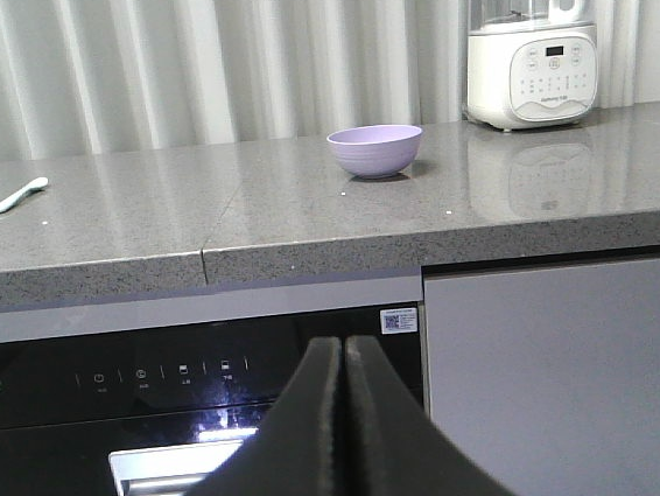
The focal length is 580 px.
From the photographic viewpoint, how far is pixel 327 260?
1.995 feet

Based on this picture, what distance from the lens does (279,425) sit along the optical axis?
0.278ft

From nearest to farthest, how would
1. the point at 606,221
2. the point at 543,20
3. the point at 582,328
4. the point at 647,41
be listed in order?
1. the point at 606,221
2. the point at 582,328
3. the point at 543,20
4. the point at 647,41

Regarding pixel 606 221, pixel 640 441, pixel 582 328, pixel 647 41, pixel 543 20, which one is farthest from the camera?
pixel 647 41

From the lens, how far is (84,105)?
1.202 meters

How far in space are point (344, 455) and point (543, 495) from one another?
745mm

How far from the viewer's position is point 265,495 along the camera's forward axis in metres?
0.066

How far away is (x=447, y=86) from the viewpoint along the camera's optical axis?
1201 mm

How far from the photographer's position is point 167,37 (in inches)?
45.86

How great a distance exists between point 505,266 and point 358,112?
0.669 metres

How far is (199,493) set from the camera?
0.222ft

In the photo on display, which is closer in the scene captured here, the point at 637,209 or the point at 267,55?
the point at 637,209

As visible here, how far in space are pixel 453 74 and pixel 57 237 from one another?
0.825 meters

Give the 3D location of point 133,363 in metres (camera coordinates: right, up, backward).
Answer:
(-0.228, -0.134, -0.689)

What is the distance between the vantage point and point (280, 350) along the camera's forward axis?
2.190 feet

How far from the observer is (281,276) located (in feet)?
2.013

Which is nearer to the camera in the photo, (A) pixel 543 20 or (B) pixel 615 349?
(B) pixel 615 349

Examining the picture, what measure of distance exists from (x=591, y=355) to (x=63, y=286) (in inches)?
23.28

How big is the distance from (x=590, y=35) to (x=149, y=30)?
0.810 m

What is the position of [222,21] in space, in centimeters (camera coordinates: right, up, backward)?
(-21.0, 44.1, -113.3)

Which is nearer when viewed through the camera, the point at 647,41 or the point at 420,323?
the point at 420,323

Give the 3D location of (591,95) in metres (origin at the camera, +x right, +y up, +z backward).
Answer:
(0.444, 0.260, -0.977)

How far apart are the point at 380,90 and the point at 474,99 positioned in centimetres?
21.3
